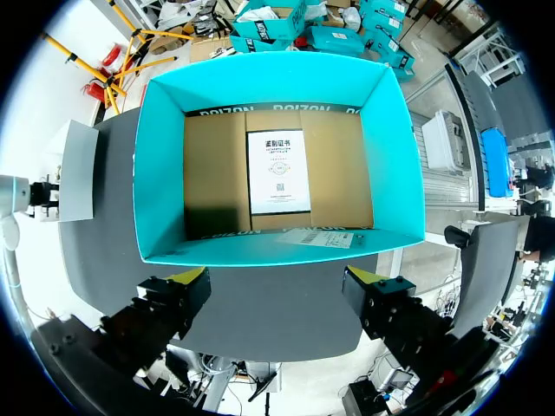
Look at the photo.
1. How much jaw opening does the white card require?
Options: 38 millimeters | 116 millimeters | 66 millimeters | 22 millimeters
116 millimeters
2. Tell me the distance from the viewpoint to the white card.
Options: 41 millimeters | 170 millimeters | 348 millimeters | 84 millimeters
348 millimeters
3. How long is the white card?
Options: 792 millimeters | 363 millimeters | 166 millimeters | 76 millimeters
166 millimeters
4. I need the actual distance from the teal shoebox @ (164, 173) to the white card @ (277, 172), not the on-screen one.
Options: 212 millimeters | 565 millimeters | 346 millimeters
212 millimeters
